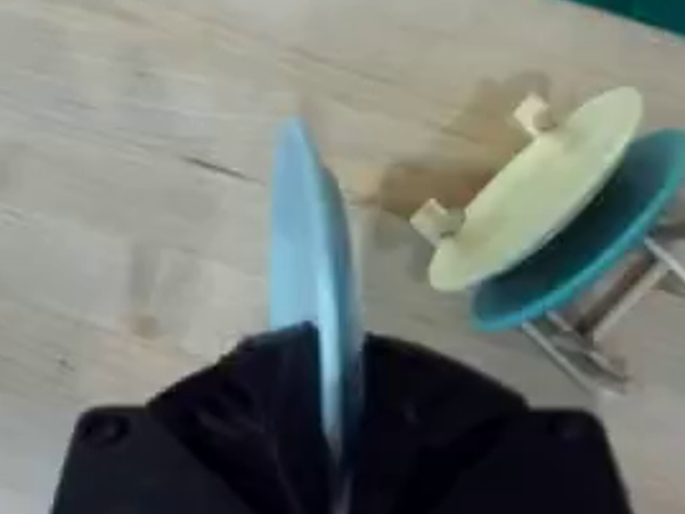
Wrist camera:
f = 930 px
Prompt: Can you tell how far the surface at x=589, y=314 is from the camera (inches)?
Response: about 17.7 in

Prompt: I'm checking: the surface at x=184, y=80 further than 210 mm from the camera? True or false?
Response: true

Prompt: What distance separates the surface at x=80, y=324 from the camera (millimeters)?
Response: about 457 mm

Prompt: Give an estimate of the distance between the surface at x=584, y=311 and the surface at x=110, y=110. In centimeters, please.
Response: about 25.0 cm

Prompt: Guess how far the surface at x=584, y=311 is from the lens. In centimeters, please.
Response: about 45.0 cm

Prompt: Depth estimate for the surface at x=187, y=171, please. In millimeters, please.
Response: about 456 mm

